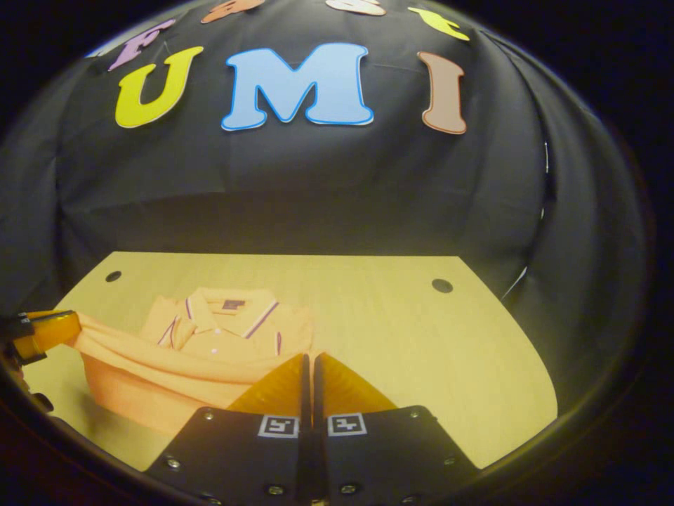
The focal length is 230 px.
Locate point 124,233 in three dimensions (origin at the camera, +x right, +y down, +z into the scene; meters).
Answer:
(-0.659, -0.078, 0.463)

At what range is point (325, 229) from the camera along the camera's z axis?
55.0 cm

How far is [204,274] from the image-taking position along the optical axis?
452 millimetres

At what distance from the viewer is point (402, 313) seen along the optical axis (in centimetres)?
39.8

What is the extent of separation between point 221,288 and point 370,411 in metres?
0.411

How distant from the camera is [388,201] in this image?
53.1cm

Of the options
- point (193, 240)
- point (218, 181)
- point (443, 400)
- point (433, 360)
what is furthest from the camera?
point (193, 240)

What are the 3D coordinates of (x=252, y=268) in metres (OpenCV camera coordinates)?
(-0.197, 0.040, 0.497)

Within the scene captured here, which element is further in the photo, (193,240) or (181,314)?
(193,240)

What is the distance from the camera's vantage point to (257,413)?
68mm

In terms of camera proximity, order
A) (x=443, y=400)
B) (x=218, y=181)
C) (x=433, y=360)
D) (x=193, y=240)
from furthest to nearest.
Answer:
(x=193, y=240) → (x=218, y=181) → (x=433, y=360) → (x=443, y=400)

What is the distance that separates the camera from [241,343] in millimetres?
296

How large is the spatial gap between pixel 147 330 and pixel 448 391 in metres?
0.498

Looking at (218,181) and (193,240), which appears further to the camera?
(193,240)

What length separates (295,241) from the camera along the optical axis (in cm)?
55.6

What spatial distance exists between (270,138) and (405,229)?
16.49 inches

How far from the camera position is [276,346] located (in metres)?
0.286

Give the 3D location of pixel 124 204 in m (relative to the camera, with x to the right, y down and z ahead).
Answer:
(-0.618, -0.173, 0.421)

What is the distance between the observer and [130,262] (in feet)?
1.460

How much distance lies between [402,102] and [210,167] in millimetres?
496

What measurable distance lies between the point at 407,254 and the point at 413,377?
40.5 centimetres

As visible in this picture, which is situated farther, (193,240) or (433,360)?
(193,240)

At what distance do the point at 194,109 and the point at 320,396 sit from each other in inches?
25.09
